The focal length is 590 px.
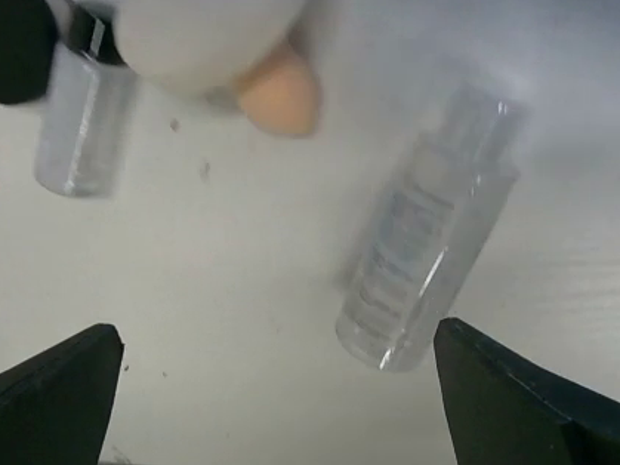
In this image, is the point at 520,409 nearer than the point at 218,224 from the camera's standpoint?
Yes

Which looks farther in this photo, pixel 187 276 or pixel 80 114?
pixel 187 276

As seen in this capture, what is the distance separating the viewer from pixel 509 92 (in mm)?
226

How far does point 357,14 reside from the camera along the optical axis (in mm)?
240

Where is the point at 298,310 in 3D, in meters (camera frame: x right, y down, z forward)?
(-0.006, 0.039, 0.293)

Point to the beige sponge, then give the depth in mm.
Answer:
[280, 96], 236 mm

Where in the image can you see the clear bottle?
(428, 267)

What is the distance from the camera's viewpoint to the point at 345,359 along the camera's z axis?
0.955 feet

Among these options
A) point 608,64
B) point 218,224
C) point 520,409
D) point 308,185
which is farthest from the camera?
point 218,224

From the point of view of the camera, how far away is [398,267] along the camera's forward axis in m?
0.225

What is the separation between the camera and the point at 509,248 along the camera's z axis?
0.244 metres

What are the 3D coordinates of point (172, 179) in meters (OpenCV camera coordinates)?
(-0.071, -0.027, 0.300)

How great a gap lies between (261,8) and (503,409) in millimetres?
170

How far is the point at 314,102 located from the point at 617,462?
202 mm

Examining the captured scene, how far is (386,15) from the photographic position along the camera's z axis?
23.5 centimetres

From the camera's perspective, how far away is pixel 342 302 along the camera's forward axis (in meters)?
0.282

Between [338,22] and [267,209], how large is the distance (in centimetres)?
9.1

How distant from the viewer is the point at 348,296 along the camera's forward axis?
25.4cm

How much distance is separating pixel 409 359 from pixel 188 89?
13.9 centimetres
